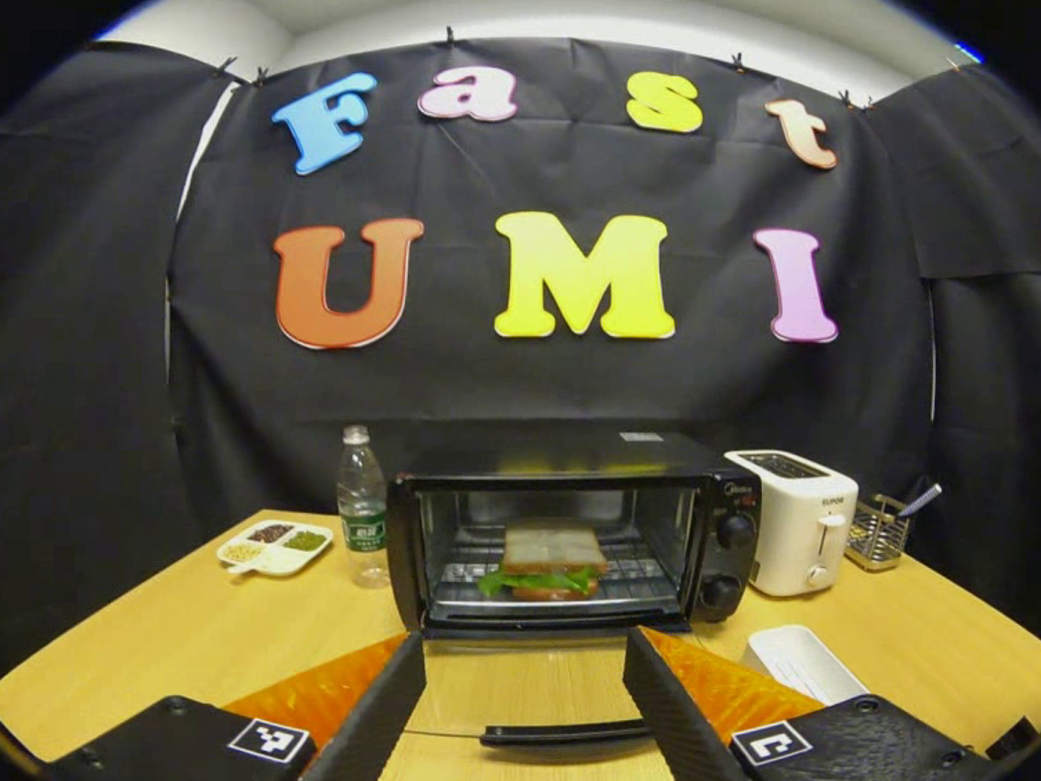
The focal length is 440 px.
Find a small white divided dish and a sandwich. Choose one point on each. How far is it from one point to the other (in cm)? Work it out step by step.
Small white divided dish: pixel (246, 554), depth ≈ 48.6 cm
Sandwich: pixel (555, 561), depth ≈ 39.2 cm
Gap across the image ≈ 40.6 cm
Depth gap = 48.6 - 39.2 = 9.4 cm
Distance = √(gap across the image² + depth gap²) = √(40.6² + 9.4²) = 41.7 cm
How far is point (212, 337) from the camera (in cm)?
68.1
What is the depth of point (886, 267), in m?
0.68
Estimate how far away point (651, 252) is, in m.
0.76
